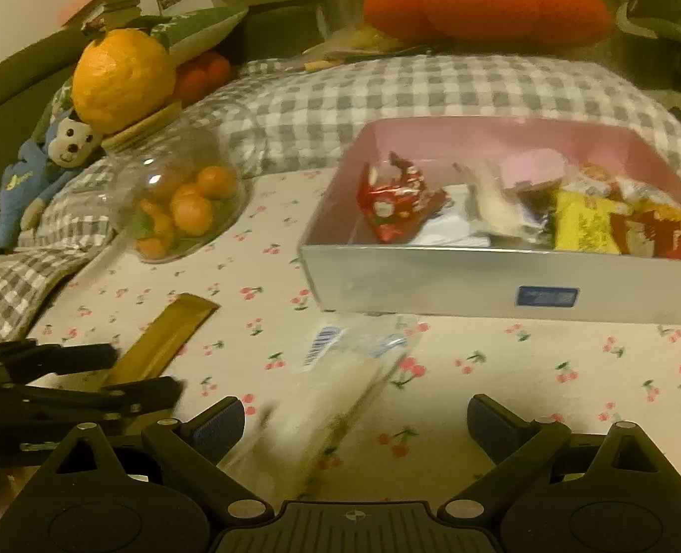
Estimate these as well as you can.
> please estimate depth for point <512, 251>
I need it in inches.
Roughly 6.0 inches
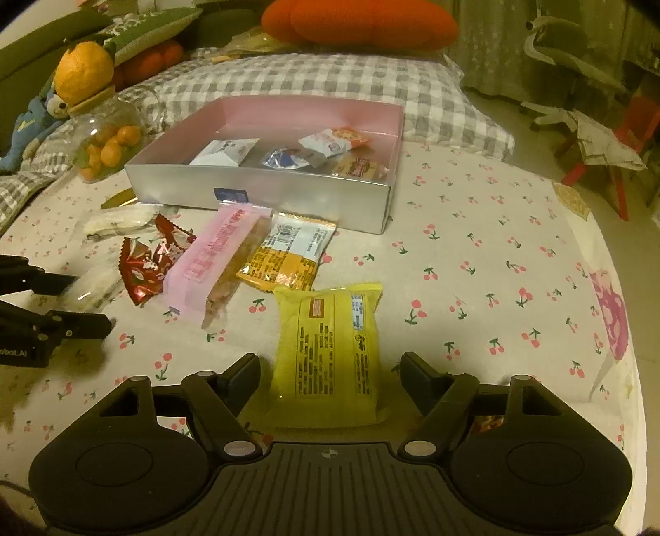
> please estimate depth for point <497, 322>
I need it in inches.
Roughly 7.1 inches
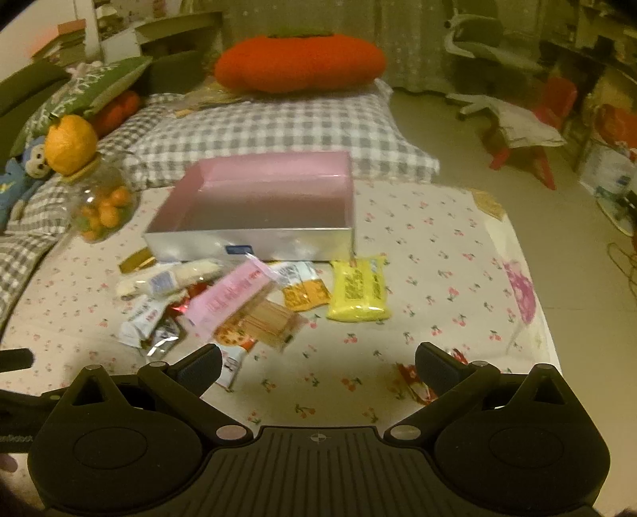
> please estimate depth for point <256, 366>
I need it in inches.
Roughly 10.3 inches
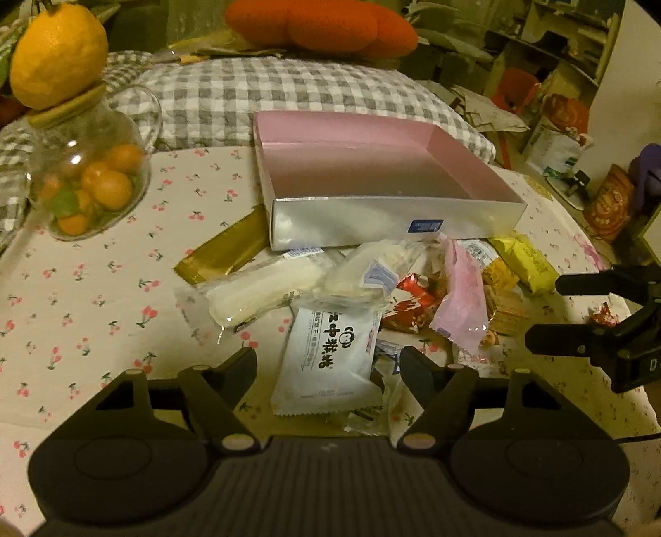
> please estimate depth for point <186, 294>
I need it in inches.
Roughly 8.0 inches
